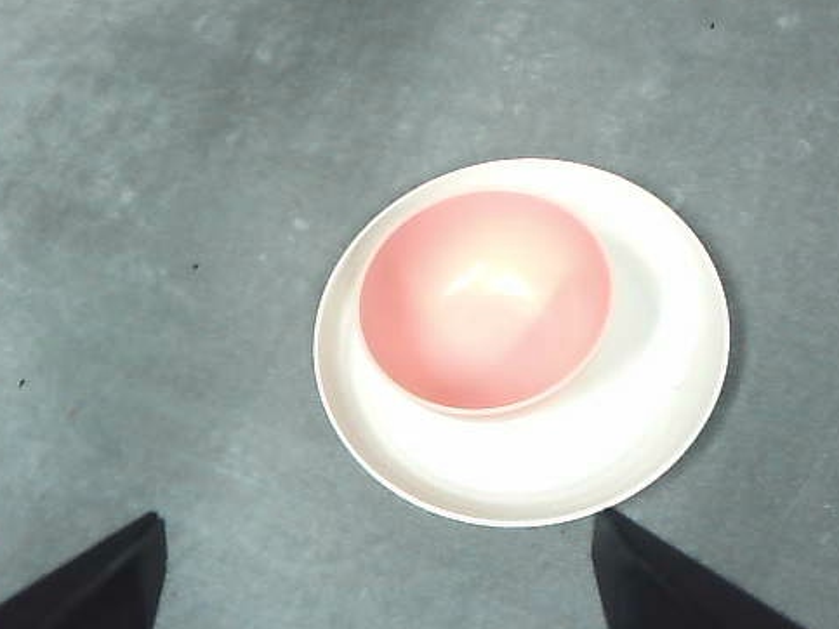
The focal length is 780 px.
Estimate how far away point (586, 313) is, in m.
0.380
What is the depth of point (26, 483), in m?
0.433
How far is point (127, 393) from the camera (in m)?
0.445
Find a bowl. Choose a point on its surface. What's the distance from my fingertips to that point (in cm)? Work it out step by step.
Where the fingertips would meet: at (385, 536), depth: about 12.3 cm
Bowl: at (487, 301), depth: about 42.7 cm
Forward = object depth - fingertip depth = 42.7 - 12.3 = 30.4 cm
Right of the fingertips: about 5.8 cm
Down from the fingertips: about -5.5 cm
Straight-line distance = sqrt(forward^2 + right^2 + down^2) = sqrt(30.4^2 + 5.8^2 + (-5.5)^2) = 31.4 cm
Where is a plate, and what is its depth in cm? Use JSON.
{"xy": [626, 436], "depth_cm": 37.3}
